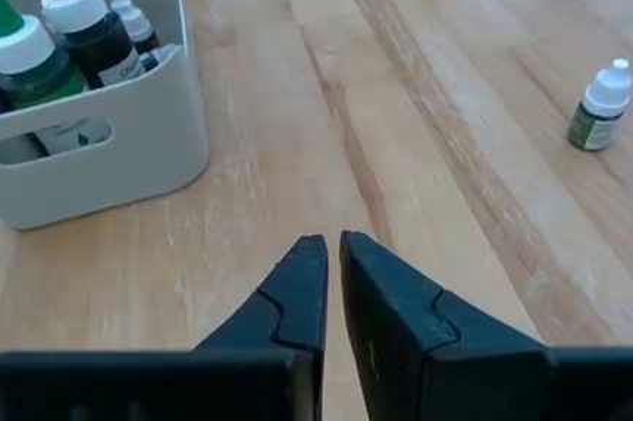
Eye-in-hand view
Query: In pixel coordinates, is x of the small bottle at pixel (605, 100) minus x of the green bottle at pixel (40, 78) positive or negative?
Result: Positive
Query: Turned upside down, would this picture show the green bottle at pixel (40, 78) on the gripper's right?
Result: Yes
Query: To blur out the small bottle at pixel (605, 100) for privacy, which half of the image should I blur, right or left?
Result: Right
